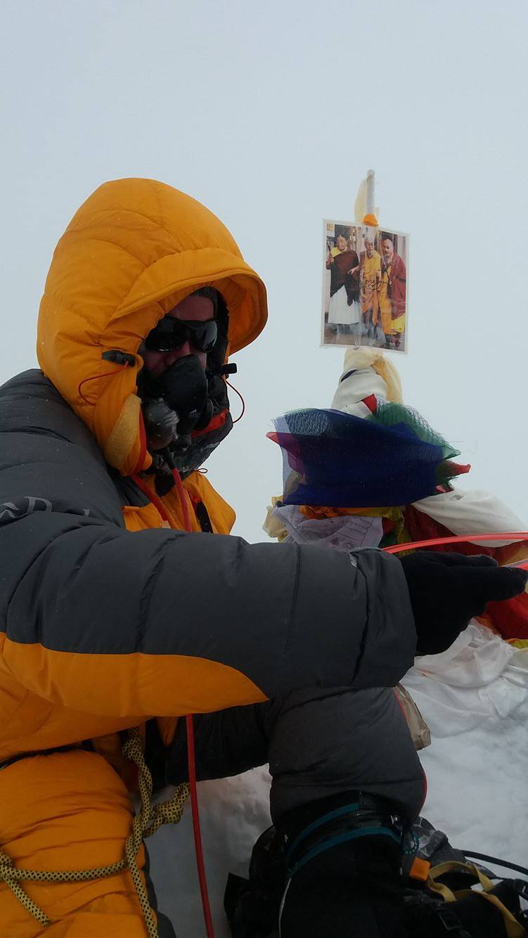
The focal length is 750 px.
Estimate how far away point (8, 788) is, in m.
0.78
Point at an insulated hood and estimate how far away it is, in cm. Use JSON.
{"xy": [129, 300], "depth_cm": 95.6}
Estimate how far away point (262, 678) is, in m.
0.65
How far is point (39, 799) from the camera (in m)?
0.78
